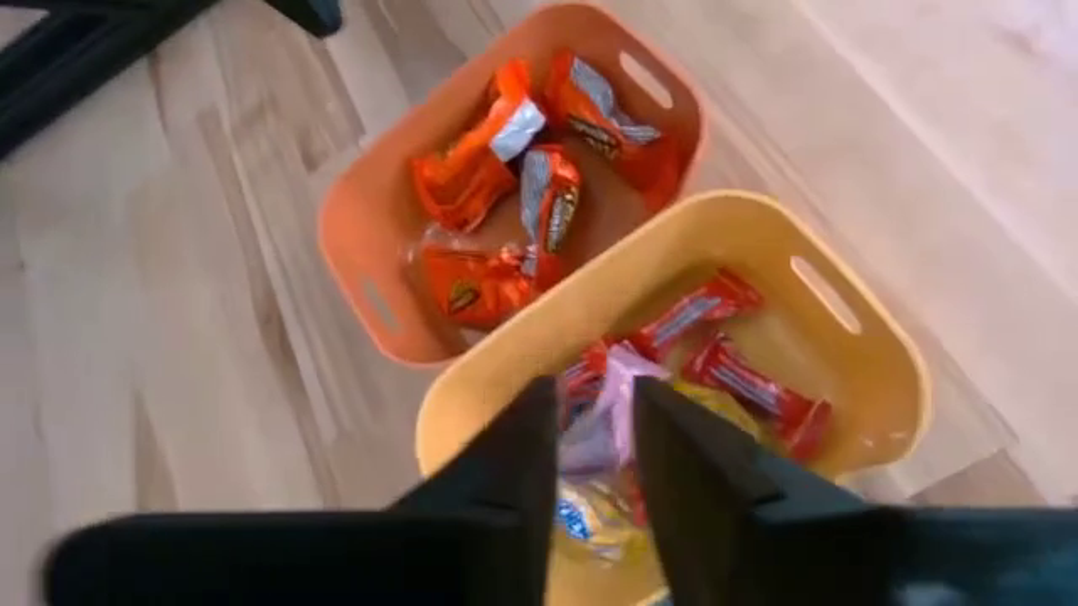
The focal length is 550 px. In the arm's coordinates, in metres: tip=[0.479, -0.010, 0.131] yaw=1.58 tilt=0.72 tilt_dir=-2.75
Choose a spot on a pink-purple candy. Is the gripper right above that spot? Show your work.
Pink-purple candy: at (598, 404)
Where the gripper would land: (673, 438)
Offset right in the picture ≈ -0.026 m
Offset up in the picture ≈ 0.012 m
Picture right, in the arm's axes = (cos(yaw), sin(yaw)) = (cos(1.58), sin(1.58)) = (-0.009, 1.000)
Picture up, in the arm's axes = (-sin(yaw), cos(yaw)) = (-1.000, -0.009)
Move = offset right × picture right + offset up × picture up = -0.026 × (-0.009, 1.000) + 0.012 × (-1.000, -0.009) = (-0.012, -0.026) m
Goal = tip + move = (0.479, -0.010) + (-0.012, -0.026) = (0.467, -0.036) m
Length of the move = √((-0.012)² + (-0.026)²) = 0.029 m
Lined up (within 0.02 m)? 0.029 ≥ 0.02, so no
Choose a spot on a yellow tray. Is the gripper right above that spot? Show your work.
Yellow tray: at (876, 364)
Where the gripper would land: (673, 438)
Offset right in the picture ≈ 0.071 m
Offset up in the picture ≈ 0.019 m
Picture right, in the arm's axes = (cos(yaw), sin(yaw)) = (cos(1.58), sin(1.58)) = (-0.009, 1.000)
Picture up, in the arm's axes = (-sin(yaw), cos(yaw)) = (-1.000, -0.009)
Move = offset right × picture right + offset up × picture up = 0.071 × (-0.009, 1.000) + 0.019 × (-1.000, -0.009) = (-0.020, 0.071) m
Goal = tip + move = (0.479, -0.010) + (-0.020, 0.071) = (0.459, 0.061) m
Length of the move = √((-0.020)² + 0.071²) = 0.074 m
Lined up (within 0.02 m)? 0.074 ≥ 0.02, so no
